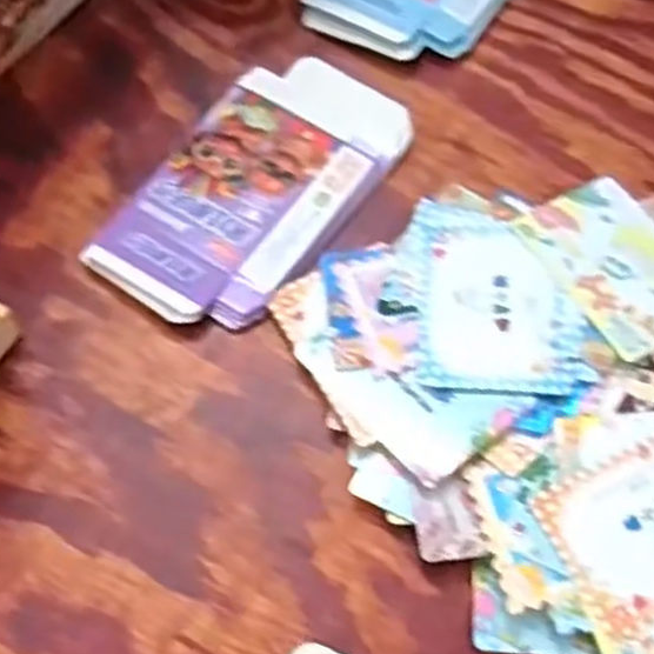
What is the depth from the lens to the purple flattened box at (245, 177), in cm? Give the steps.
Opposite edges: (352, 77), (147, 307)
Physical size across the line of sight ≈ 14.5 cm
Apparent size = √((352 - 147)² + (307 - 77)²) = 308 px
Focal length ≈ 950 px
Distance from the camera = focal length · physical size / apparent size = 950 · 14.5 / 308 = 44.7 cm
